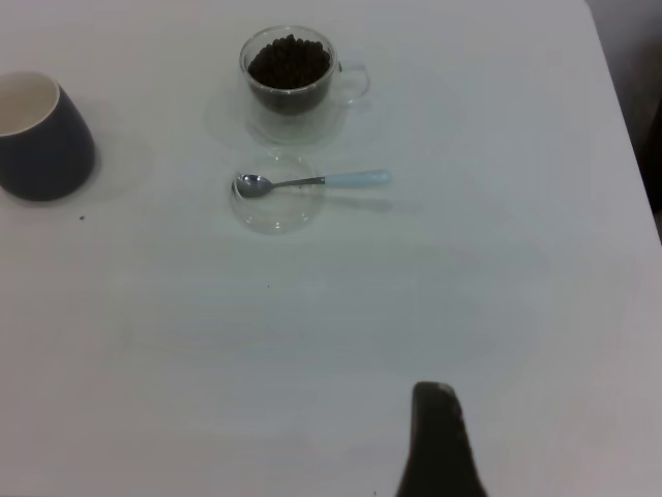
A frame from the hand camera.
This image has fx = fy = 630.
the spot at [111, 379] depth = 49 centimetres
the spot at [290, 375]–the spoon at [310, 181] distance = 19 centimetres
the spoon at [310, 181] z-depth = 59 centimetres
